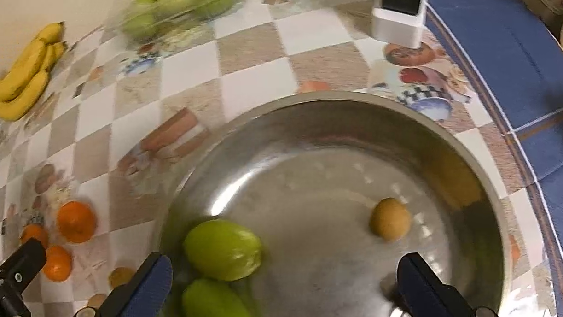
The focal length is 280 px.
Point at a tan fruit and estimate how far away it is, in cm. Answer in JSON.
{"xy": [390, 225], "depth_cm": 16.1}
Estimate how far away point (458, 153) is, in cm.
15.5
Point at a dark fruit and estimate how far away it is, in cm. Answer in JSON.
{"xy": [390, 291], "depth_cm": 16.4}
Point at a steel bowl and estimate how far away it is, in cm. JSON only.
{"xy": [330, 99], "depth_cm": 18.5}
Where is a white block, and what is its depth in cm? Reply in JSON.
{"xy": [397, 27], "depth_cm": 21.5}
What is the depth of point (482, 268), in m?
0.140
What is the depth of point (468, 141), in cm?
18.7
